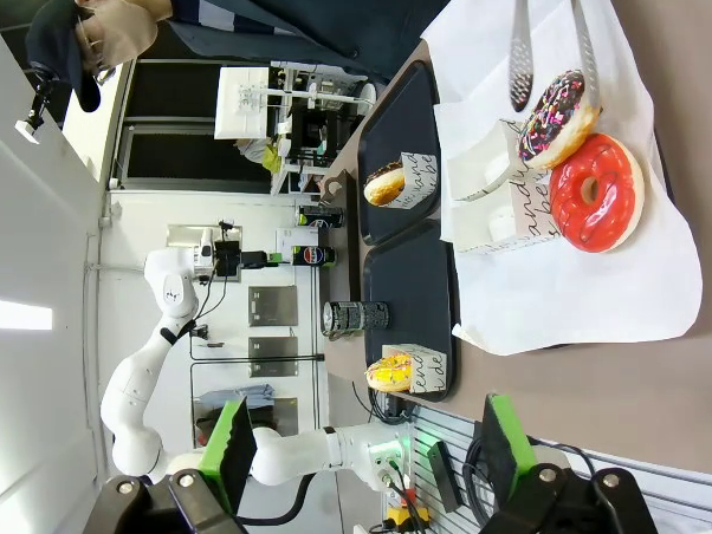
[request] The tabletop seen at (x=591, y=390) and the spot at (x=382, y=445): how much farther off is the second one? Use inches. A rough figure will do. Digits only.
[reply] 26
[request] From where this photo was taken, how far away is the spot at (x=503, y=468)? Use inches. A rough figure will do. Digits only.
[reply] 4
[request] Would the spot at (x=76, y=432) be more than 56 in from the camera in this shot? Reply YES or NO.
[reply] YES
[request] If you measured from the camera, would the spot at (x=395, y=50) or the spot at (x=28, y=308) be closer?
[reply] spot at (x=395, y=50)
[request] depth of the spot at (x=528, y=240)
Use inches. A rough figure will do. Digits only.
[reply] 16
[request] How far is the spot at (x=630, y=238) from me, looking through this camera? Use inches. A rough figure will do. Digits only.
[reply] 11
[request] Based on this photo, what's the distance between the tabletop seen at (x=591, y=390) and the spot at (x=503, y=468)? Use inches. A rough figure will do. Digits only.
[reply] 11
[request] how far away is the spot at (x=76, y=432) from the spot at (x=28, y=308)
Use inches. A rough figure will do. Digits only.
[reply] 42
